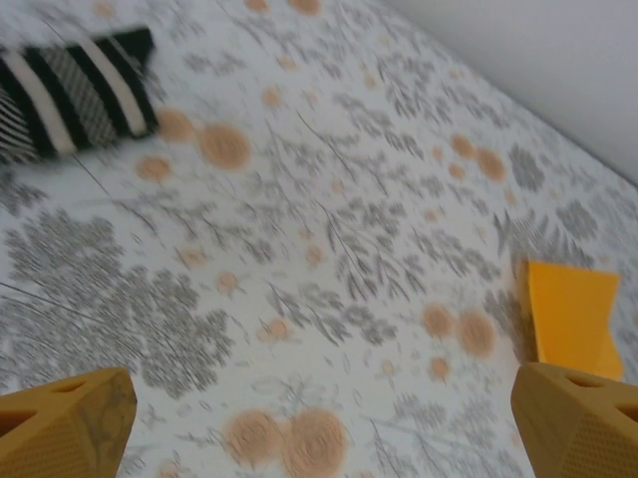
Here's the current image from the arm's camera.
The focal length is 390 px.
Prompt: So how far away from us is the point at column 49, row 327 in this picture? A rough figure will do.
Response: Somewhere near 8 in.

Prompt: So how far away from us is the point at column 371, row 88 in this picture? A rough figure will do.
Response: Somewhere near 15 in.

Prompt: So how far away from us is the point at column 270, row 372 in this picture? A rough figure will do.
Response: Somewhere near 10 in.

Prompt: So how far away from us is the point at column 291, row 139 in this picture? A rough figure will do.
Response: Somewhere near 13 in.

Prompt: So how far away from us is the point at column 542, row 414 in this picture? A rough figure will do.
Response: Somewhere near 3 in.

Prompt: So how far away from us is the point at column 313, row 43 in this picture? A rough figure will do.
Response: Somewhere near 15 in.

